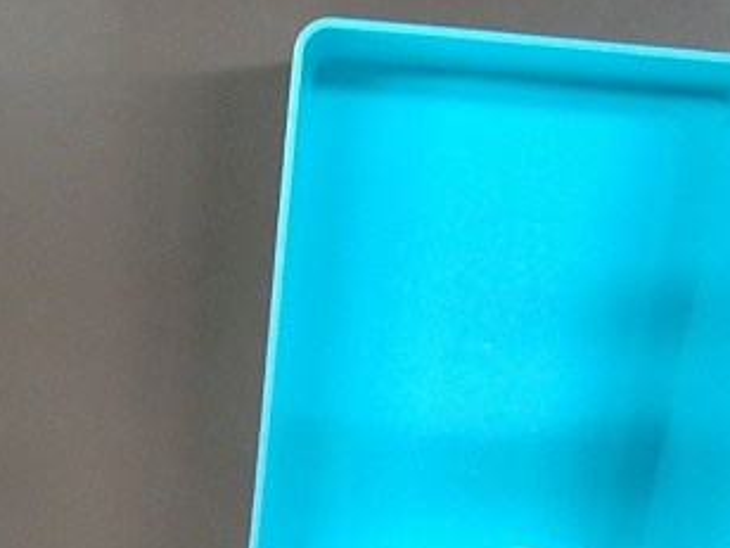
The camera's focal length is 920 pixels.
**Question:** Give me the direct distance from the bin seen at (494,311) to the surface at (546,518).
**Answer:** 118 mm

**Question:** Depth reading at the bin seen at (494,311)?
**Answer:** 465 mm

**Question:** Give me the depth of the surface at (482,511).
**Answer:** 486 mm

